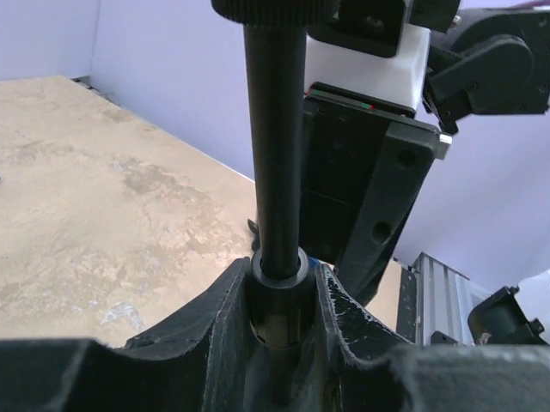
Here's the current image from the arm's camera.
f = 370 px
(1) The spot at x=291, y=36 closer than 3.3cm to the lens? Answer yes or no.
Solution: No.
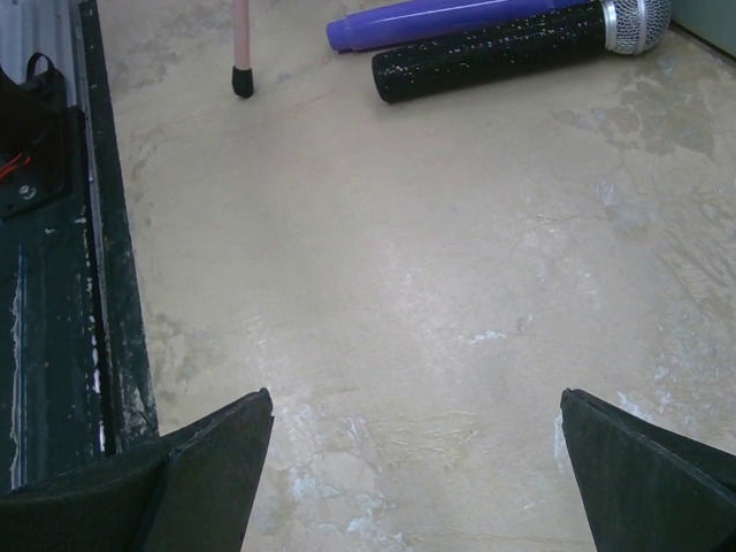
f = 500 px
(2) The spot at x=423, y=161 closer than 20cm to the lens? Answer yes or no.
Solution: No.
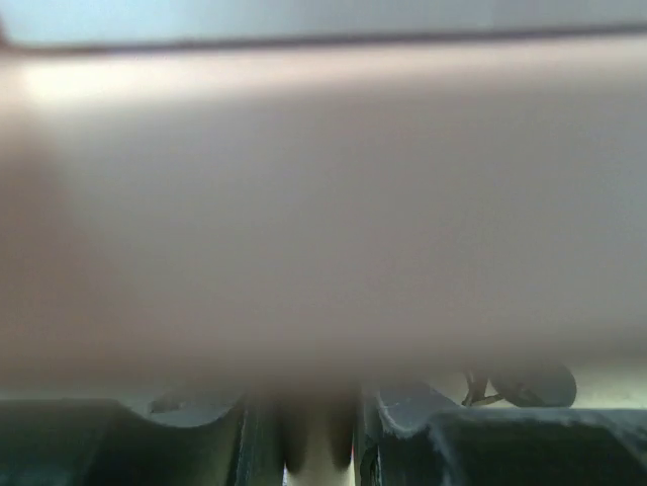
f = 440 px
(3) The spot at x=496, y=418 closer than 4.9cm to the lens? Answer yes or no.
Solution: Yes.
